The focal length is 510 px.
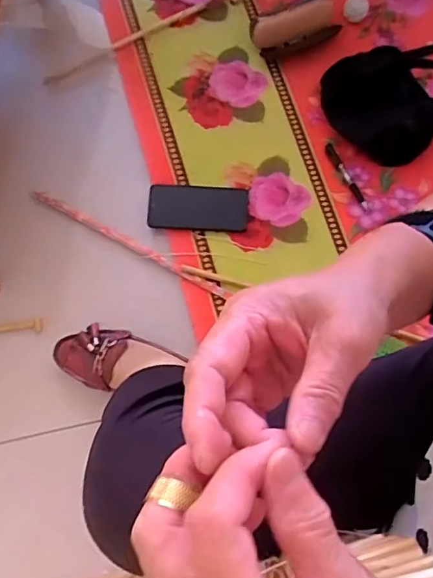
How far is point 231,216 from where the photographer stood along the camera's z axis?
0.835m

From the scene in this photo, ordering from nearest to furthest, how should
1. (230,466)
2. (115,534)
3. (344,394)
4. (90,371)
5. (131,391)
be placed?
(230,466), (344,394), (115,534), (131,391), (90,371)

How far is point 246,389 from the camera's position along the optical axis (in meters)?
0.229

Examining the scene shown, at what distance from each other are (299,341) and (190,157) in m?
0.683

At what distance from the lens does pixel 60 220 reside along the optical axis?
2.763 ft

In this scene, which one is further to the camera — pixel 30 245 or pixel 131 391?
pixel 30 245

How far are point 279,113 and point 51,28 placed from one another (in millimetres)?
550

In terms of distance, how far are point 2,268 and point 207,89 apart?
44.3cm

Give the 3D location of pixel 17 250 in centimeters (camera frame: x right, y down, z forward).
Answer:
(-31.2, -6.0, 83.4)

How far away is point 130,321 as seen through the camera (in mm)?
822

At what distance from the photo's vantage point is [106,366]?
734 mm

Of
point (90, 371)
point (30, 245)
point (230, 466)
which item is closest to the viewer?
point (230, 466)

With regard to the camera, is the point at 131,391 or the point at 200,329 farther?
the point at 200,329

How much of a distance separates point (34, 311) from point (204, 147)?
0.382 m

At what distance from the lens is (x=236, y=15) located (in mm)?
901

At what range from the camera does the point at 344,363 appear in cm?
21.9

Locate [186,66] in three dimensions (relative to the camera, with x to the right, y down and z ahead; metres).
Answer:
(-0.050, -0.387, 0.917)

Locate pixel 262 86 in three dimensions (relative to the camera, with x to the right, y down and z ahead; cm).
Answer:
(7.8, -34.1, 88.0)

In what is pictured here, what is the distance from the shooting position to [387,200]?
838 mm

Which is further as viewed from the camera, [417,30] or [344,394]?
[417,30]

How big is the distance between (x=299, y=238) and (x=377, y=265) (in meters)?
0.567

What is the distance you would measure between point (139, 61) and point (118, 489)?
2.474ft

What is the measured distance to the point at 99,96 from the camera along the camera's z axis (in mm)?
945
